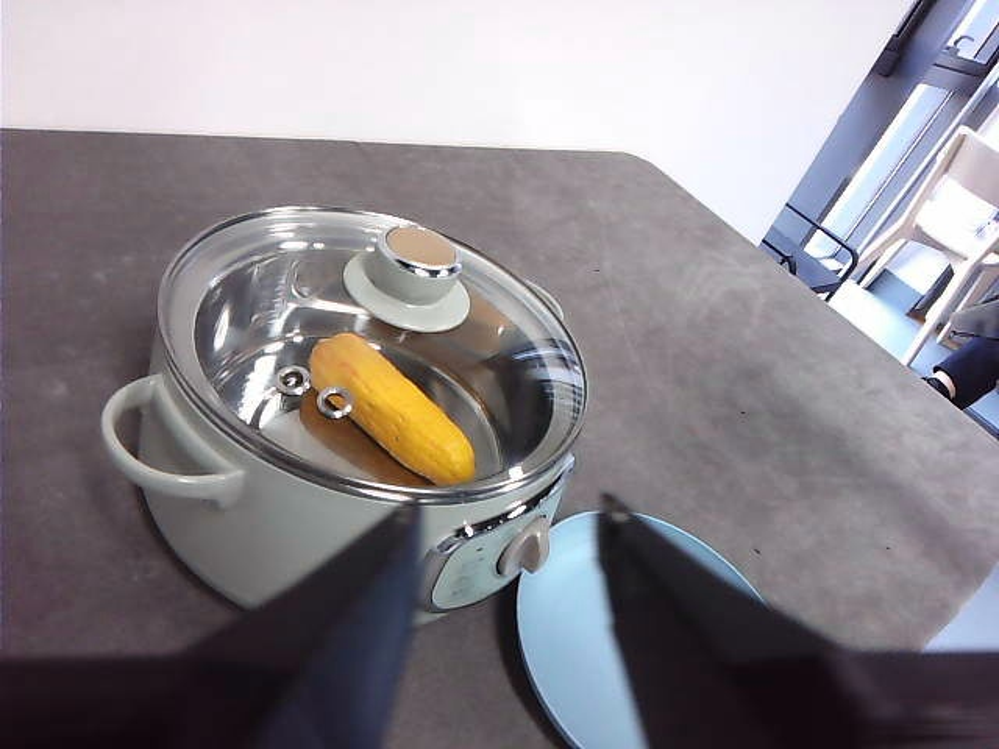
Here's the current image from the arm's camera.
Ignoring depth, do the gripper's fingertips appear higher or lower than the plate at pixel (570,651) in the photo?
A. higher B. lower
A.

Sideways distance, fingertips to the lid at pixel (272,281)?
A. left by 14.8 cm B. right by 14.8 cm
A.

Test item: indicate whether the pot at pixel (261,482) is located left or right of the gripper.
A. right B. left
B.

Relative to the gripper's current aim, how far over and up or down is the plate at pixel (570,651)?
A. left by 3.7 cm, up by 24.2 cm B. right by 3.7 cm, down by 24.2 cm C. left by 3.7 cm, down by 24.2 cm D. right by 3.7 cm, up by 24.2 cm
B.

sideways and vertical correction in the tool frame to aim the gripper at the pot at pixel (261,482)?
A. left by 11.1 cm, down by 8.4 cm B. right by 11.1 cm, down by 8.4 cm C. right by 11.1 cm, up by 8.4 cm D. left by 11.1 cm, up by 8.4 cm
A.

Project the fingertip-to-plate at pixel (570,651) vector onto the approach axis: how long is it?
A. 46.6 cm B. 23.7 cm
B.

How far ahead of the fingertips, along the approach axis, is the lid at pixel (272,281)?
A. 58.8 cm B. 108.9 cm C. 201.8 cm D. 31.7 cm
D.

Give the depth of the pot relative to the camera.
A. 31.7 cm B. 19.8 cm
A.

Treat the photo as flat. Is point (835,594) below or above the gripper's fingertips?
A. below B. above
A.

